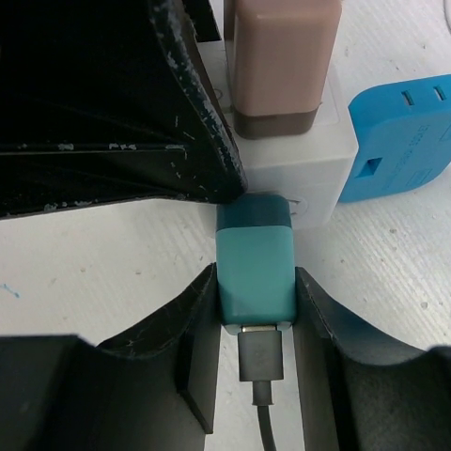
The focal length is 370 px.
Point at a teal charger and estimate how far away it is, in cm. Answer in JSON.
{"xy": [255, 234], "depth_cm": 12.1}
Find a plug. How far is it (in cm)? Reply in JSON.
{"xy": [413, 124], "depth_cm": 13.2}
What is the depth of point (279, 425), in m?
0.20
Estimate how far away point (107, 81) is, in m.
0.07
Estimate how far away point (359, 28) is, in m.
0.20
